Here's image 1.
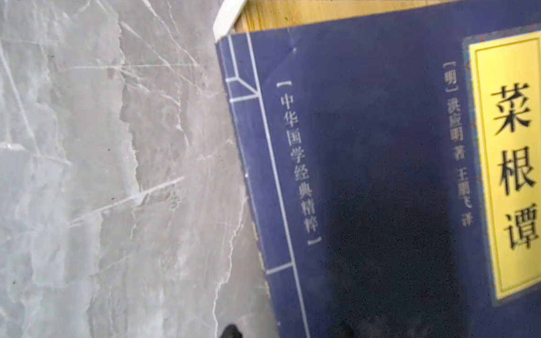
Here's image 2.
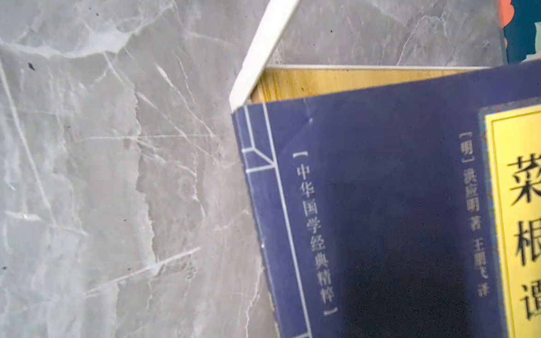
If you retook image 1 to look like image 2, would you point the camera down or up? Up.
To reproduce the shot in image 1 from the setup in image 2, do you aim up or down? Down.
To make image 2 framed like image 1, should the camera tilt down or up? Down.
